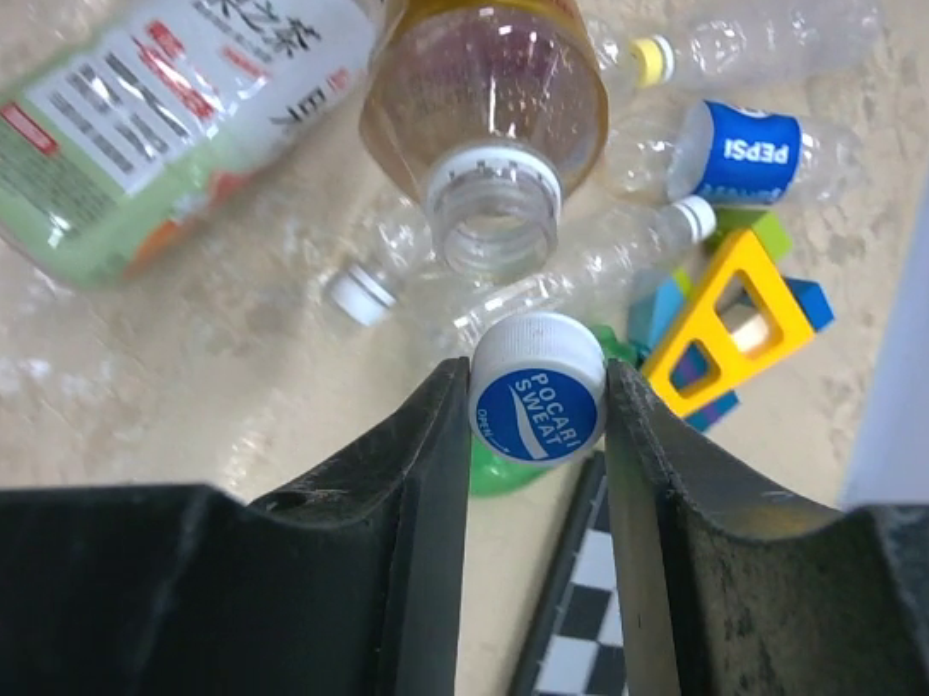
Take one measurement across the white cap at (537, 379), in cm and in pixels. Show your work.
Physical size ≈ 3.3 cm
Edge pixels: (537, 313), (537, 464)
Size in the image = 464 - 313 = 151 px
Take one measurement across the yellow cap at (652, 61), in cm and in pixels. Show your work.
Physical size ≈ 2.7 cm
Edge pixels: (648, 38), (657, 82)
Size in the image = sqrt((657 - 648)^2 + (82 - 38)^2) = 45 px
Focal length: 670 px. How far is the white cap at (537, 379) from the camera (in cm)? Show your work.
Distance from the camera = focal length * physical size / size in the image = 670 * 3.3 / 151 = 14.6 cm
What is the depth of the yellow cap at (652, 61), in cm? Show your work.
Distance from the camera = focal length * physical size / size in the image = 670 * 2.7 / 45 = 40.2 cm
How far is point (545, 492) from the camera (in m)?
0.45
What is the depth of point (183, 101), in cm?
27.4
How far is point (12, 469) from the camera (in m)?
0.32
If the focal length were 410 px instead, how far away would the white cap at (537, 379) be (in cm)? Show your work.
Distance from the camera = focal length * physical size / size in the image = 410 * 3.3 / 151 = 9.0 cm
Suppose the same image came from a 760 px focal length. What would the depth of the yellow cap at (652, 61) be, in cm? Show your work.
Distance from the camera = focal length * physical size / size in the image = 760 * 2.7 / 45 = 45.6 cm
